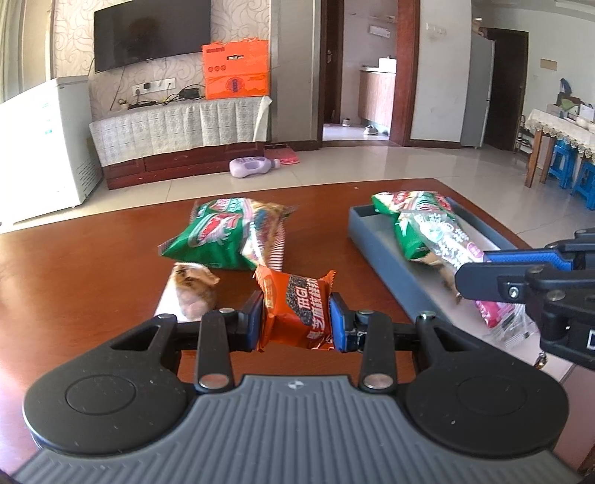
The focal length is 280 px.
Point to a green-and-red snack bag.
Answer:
[222,232]

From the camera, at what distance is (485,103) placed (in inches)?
103.17

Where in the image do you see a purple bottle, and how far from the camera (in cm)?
[253, 166], 173.9 cm

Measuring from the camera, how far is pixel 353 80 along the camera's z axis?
3.305m

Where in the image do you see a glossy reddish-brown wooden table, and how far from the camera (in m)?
(81, 268), 0.284 m

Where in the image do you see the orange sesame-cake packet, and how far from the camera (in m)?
(295,309), 0.130 m

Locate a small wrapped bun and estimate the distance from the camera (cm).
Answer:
(193, 288), 22.9 cm

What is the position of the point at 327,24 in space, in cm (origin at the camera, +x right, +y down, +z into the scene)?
(38.9, -268.4, 284.3)

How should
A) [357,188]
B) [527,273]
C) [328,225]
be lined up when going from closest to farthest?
[527,273]
[328,225]
[357,188]

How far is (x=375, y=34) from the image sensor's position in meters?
2.971

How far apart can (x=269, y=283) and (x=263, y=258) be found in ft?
0.387

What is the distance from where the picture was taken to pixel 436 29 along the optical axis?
6.467 ft

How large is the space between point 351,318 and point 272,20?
2272 millimetres

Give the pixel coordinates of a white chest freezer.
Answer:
(44, 145)

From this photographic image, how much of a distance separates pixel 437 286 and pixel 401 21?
293.8 cm

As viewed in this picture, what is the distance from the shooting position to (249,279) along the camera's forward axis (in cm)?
29.2

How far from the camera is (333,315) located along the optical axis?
0.426ft

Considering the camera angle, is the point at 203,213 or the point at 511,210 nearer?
the point at 203,213

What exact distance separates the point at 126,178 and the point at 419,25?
114.31 inches

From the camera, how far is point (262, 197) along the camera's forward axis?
458mm

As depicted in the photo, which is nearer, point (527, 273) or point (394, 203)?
point (527, 273)

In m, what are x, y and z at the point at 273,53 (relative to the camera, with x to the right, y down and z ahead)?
(-0.184, -1.378, 1.814)

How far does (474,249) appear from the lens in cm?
12.8
